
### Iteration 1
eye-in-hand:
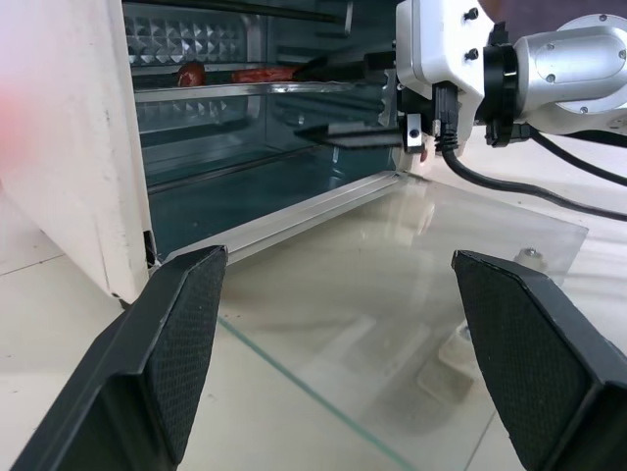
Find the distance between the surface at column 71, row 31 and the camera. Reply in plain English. In this image, the depth of the surface at column 71, row 31 is roughly 14.7 cm.

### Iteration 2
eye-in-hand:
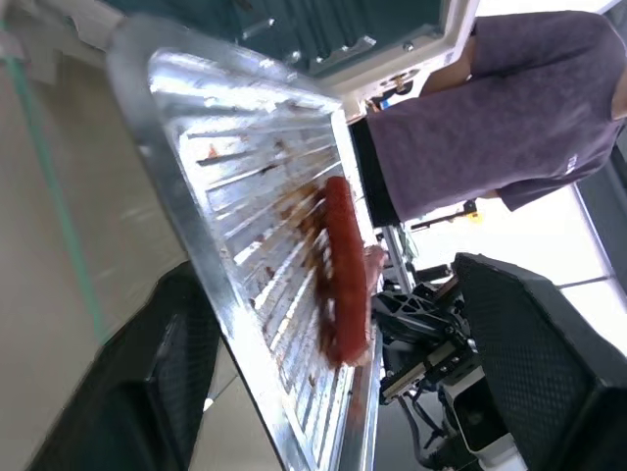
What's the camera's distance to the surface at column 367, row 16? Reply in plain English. The surface at column 367, row 16 is at a depth of 33.6 cm.
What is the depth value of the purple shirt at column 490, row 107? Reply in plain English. Along the camera's viewing axis, the purple shirt at column 490, row 107 is 88.2 cm out.
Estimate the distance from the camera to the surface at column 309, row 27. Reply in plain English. The surface at column 309, row 27 is at a depth of 35.5 cm.
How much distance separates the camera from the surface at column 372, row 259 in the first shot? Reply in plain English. The photo places the surface at column 372, row 259 in the first shot at a depth of 30.1 cm.
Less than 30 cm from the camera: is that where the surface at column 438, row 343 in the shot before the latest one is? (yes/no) Yes.
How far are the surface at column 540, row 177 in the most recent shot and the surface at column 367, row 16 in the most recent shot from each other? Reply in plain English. Between the surface at column 540, row 177 in the most recent shot and the surface at column 367, row 16 in the most recent shot, the distance is 77.1 cm.
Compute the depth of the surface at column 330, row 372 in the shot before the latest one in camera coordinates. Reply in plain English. Along the camera's viewing axis, the surface at column 330, row 372 in the shot before the latest one is 21.0 cm out.
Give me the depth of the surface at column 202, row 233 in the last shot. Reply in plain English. From the look of it, the surface at column 202, row 233 in the last shot is 6.8 cm from the camera.
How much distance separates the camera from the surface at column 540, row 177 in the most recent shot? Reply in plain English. The distance from the camera to the surface at column 540, row 177 in the most recent shot comes out to 92.3 cm.
